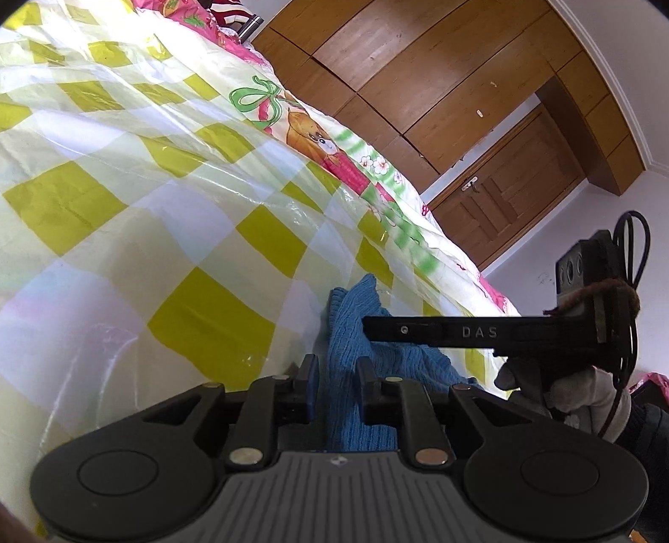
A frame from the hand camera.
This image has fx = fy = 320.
Query: Which of the spot at pixel (563, 394) and the spot at pixel (82, 273) is at the greater distance from the camera?
Result: the spot at pixel (563, 394)
Query: Along the viewing direction, how far away is the spot at pixel (592, 211)?
Result: ~219.4 cm
Query: distance from camera to the spot at pixel (250, 333)?
Result: ~15.4 cm
Query: Tell me if the spot at pixel (363, 262) is nearer to the camera than 59 cm.
Result: yep
Query: what depth is the spot at pixel (589, 312) at
Result: ~15.0 cm
